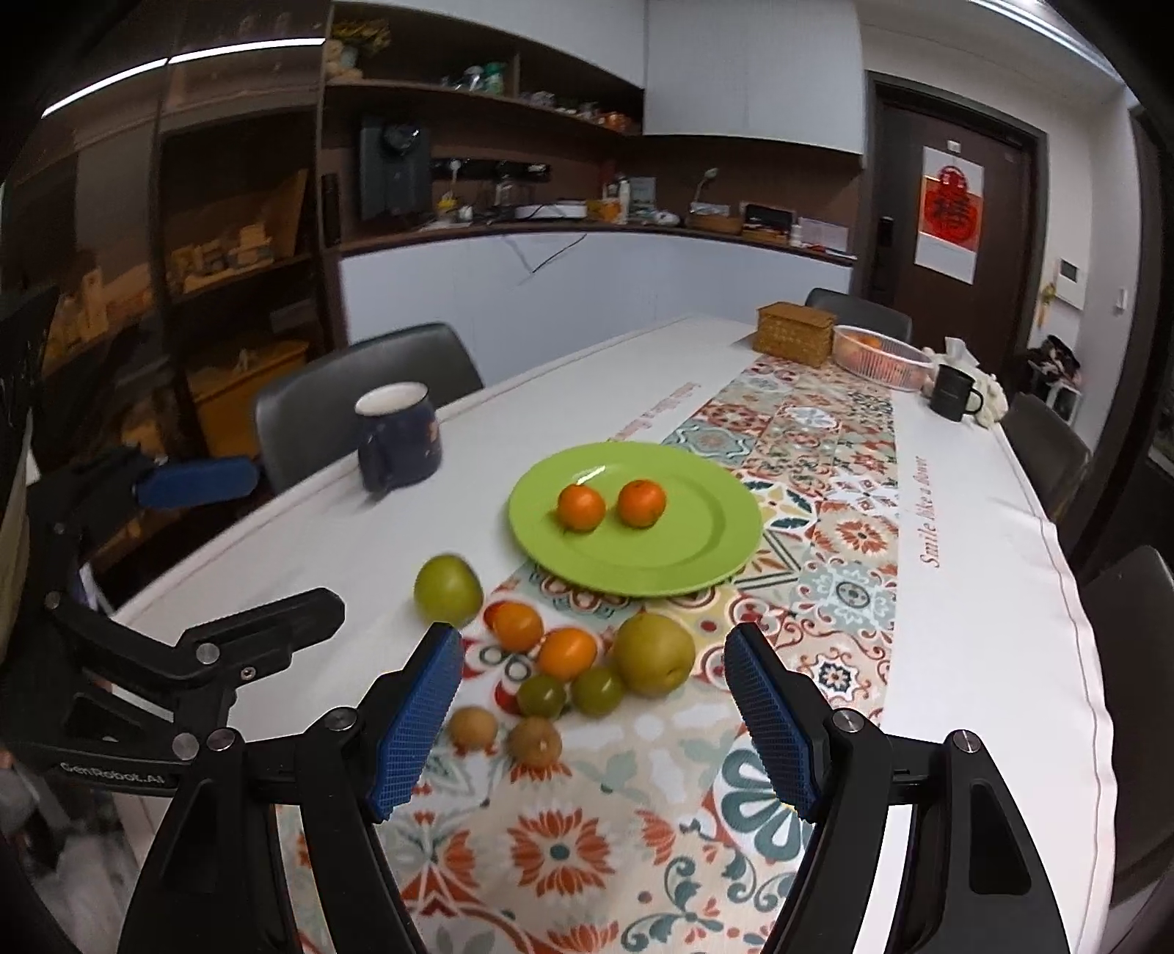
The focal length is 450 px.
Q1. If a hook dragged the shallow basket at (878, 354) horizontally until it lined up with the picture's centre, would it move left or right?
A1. Left.

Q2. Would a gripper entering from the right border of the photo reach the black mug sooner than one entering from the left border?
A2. Yes.

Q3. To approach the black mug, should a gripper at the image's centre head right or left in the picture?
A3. Right.

